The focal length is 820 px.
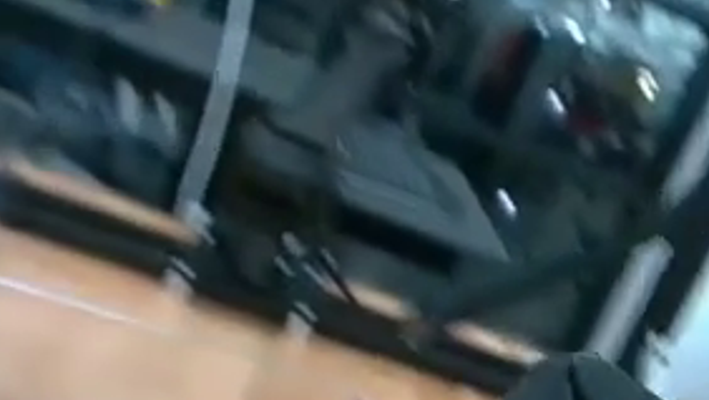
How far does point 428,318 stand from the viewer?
0.755 m

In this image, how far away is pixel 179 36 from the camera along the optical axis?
1171 mm

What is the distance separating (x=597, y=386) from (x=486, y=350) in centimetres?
73.3

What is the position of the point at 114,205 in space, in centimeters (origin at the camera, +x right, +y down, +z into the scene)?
(-22.8, 0.6, 82.5)

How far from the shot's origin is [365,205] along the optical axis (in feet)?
3.436

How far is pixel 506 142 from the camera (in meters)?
2.704

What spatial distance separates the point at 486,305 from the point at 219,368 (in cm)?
27.3

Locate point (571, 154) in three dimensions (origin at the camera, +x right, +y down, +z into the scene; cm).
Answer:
(73.3, -15.2, 268.0)

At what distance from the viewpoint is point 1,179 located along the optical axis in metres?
0.767

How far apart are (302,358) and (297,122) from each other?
20.3cm

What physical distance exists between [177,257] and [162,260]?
0.56 inches

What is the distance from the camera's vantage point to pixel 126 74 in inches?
45.89

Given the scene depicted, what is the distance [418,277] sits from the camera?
105.0cm

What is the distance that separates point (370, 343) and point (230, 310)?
4.95 inches

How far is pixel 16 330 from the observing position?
55.8 cm

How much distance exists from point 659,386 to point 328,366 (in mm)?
313

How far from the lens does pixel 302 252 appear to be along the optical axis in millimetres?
741

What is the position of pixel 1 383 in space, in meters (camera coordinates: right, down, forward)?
(-0.202, 0.107, 0.495)
